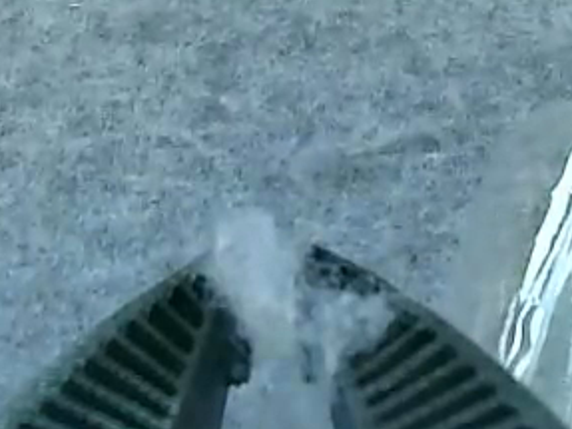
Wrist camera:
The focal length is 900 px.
The distance between the lens and the point at 287,316 is 11.8 centimeters.
The point at 525,178 lies at a distance from the point at 178,138 of about 7.0 centimeters.
The Euclidean distance from the point at 104,46 to the point at 18,298 measures 5.8 centimeters.
The camera sees the point at 104,46 at a depth of 19.3 centimeters.
